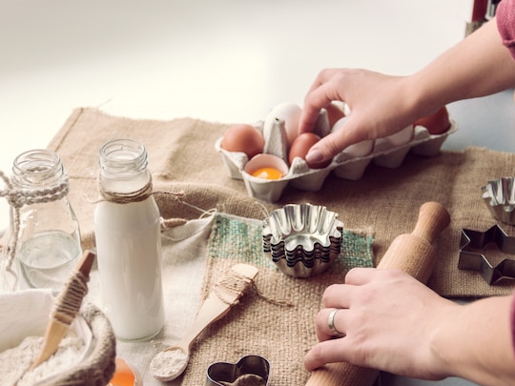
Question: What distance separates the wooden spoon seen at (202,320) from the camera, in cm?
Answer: 107.4 centimeters

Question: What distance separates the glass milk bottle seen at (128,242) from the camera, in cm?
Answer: 101.2 centimeters

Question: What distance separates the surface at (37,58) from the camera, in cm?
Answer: 160.1 centimeters

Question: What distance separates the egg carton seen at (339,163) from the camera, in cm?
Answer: 128.1 centimeters

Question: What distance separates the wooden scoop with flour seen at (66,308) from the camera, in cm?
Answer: 86.4 centimeters

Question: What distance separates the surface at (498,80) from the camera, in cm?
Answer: 119.3 centimeters

